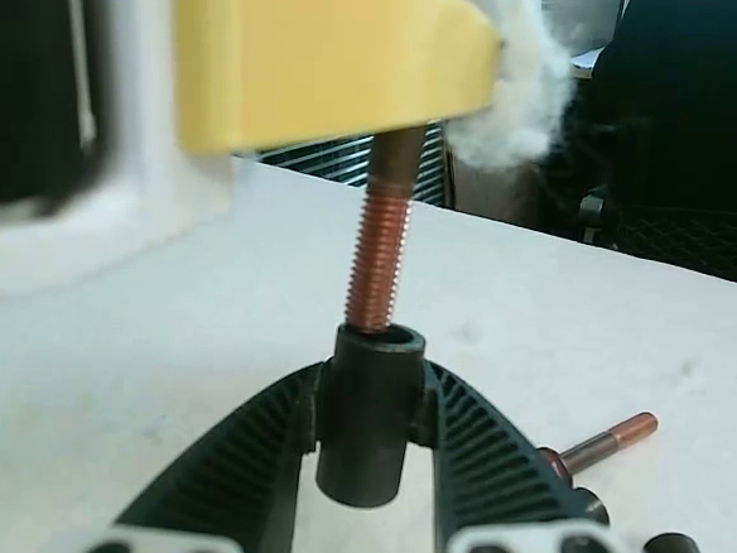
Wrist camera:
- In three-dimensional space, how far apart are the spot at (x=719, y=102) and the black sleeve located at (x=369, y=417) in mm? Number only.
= 690
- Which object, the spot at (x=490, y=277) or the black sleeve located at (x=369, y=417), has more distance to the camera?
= spot at (x=490, y=277)
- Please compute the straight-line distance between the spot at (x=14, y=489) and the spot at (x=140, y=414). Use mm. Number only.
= 60
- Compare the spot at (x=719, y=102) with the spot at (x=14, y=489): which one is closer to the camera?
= spot at (x=14, y=489)
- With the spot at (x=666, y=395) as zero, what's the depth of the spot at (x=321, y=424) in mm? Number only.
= -168
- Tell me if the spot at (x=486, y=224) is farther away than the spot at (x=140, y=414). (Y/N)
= Y.
